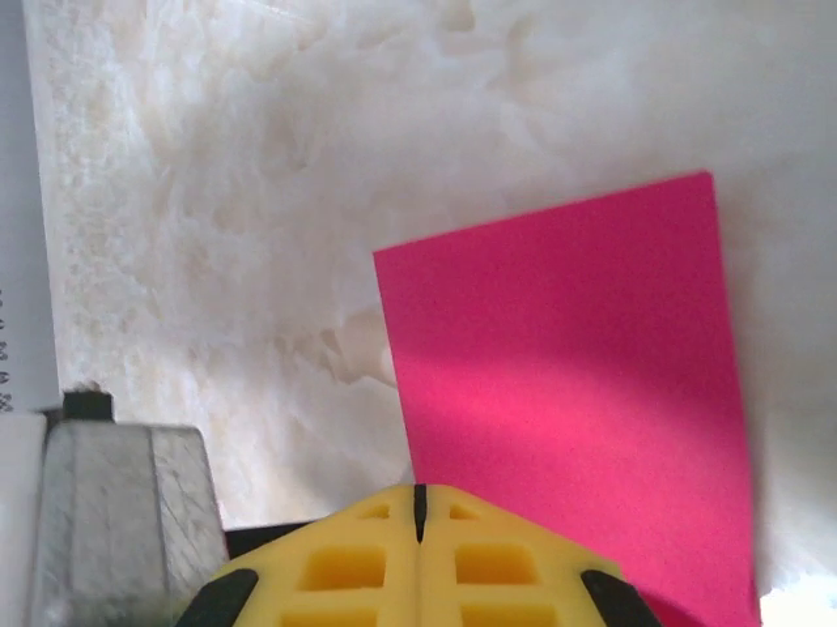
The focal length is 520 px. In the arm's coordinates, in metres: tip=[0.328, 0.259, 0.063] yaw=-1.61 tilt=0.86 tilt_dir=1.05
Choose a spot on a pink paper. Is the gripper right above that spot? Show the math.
Pink paper: at (563, 336)
Where the gripper would land: (567, 445)
Offset right in the image ~ -0.001 m
Offset up in the image ~ 0.027 m
Image right, in the arm's axes = (cos(yaw), sin(yaw)) = (cos(-1.61), sin(-1.61)) = (-0.039, -0.999)
Image up, in the arm's axes = (-sin(yaw), cos(yaw)) = (0.999, -0.039)
Move = offset right * image right + offset up * image up = -0.001 * (-0.039, -0.999) + 0.027 * (0.999, -0.039) = (0.027, 0.000) m
Goal = tip + move = (0.328, 0.259) + (0.027, 0.000) = (0.355, 0.259) m
Distance to move = sqrt(0.027**2 + 0.000**2) = 0.027 m
Lined up (within 0.02 m)? 0.027 >= 0.02, so no
